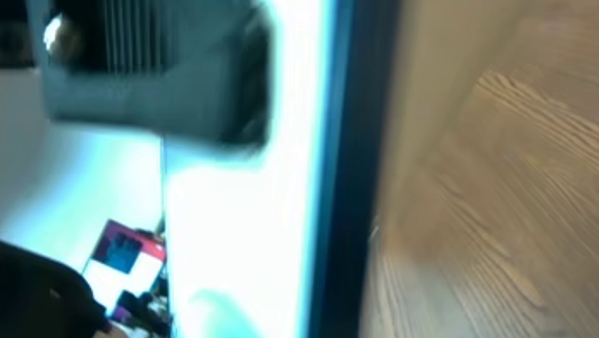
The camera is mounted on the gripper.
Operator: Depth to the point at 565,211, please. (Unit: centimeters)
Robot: 54.6 centimeters.
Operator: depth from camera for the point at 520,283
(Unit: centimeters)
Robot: 55.2 centimeters.
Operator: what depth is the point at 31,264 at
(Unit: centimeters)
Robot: 36.4 centimeters.
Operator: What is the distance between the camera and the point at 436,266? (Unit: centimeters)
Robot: 71.9 centimeters.
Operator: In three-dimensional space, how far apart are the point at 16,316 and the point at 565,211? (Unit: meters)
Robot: 0.487 meters.
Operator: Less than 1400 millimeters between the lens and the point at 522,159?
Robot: Yep.
